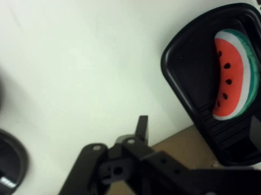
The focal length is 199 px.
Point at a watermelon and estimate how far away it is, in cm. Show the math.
Position in the image: (235, 78)
Edge pixels: (235, 117), (237, 30)
Size in pixels = √((237 - 235)² + (117 - 30)²) = 87 px
True size ≈ 12.5 cm
Depth = focal length · true size / size in pixels = 199 · 12.5 / 87 = 28.6 cm
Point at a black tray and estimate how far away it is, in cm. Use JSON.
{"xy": [195, 67], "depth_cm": 30.1}
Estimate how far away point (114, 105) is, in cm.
31.5
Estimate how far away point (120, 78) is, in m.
0.302
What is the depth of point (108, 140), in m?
0.333
